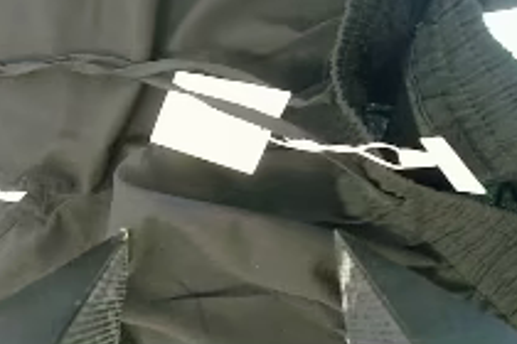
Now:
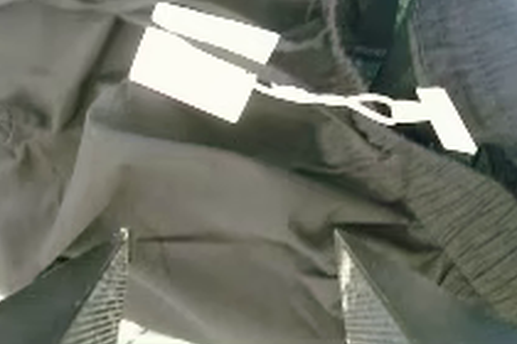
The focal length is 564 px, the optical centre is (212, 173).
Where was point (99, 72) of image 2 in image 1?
[127, 135]
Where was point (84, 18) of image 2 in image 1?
[111, 84]
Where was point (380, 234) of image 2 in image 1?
hidden
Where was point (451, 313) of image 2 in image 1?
on the gripper
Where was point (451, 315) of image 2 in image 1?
on the gripper
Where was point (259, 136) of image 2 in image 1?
[284, 192]
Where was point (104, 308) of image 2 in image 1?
on the gripper
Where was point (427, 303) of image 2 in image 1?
on the gripper
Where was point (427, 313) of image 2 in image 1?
on the gripper
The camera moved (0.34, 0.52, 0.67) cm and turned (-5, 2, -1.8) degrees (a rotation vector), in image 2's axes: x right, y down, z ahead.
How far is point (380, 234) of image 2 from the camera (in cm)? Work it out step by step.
Same point in image 1: hidden, so can't triangulate
Depth by eye ≈ 32.7 cm
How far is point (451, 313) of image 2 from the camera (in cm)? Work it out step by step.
Same point in image 1: it moves with the camera, so can't triangulate
Depth by eye ≈ 11.3 cm
